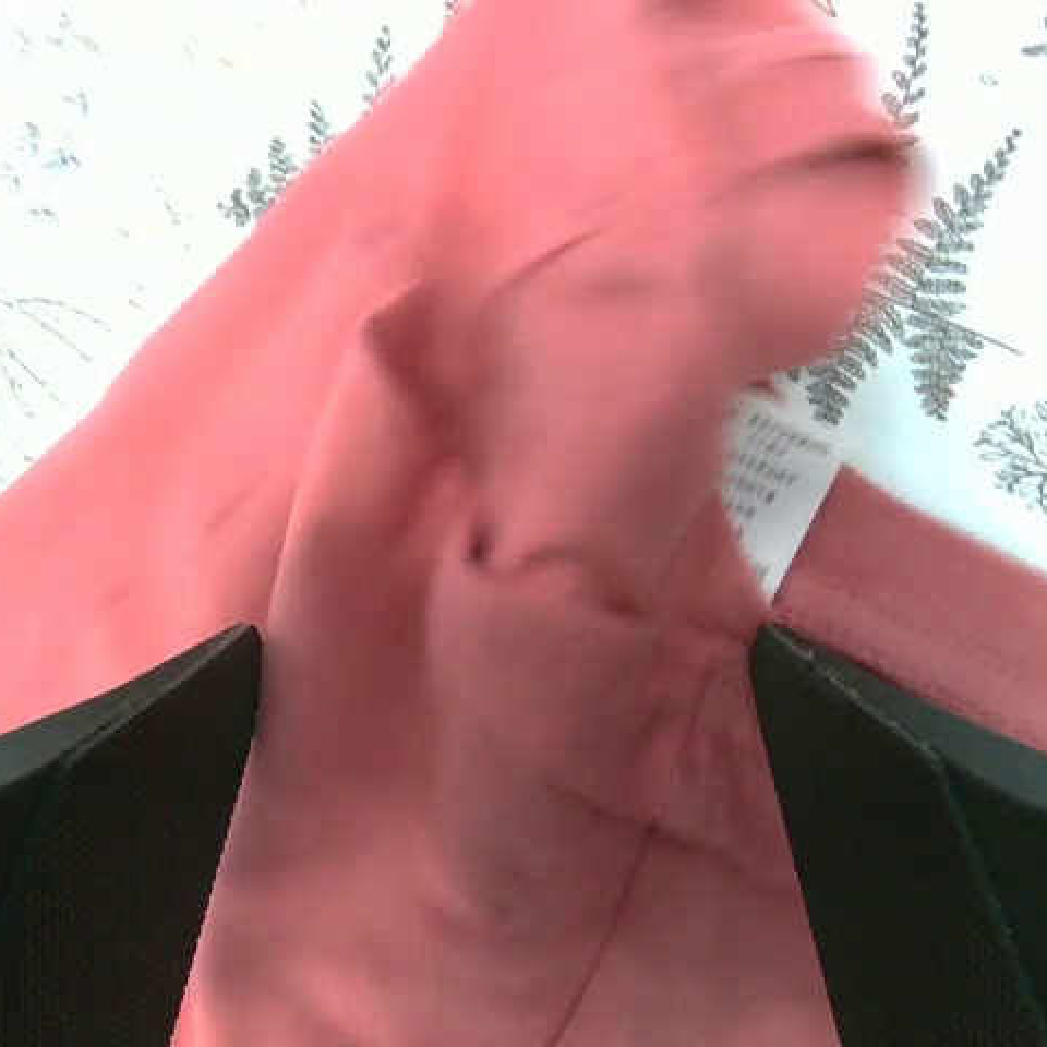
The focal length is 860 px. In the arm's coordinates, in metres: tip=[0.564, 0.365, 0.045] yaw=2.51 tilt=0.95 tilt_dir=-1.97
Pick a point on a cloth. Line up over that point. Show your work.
Cloth: pixel (417, 441)
Spot straight below the gripper: (505, 643)
Offset right in the picture: about -0.015 m
Offset up in the picture: about 0.036 m
Picture right, in the arm's axes = (cos(yaw), sin(yaw)) = (cos(2.51), sin(2.51)) = (-0.807, 0.590)
Picture up, in the arm's axes = (-sin(yaw), cos(yaw)) = (-0.590, -0.807)
Move = offset right * picture right + offset up * picture up = -0.015 * (-0.807, 0.590) + 0.036 * (-0.590, -0.807) = (-0.009, -0.038) m
New position = tip + move = (0.564, 0.365) + (-0.009, -0.038) = (0.555, 0.327) m
Length of the move = sqrt((-0.009)^2 + (-0.038)^2) = 0.039 m
Lined up before moving (within 0.02 m)? 0.039 >= 0.02, so no
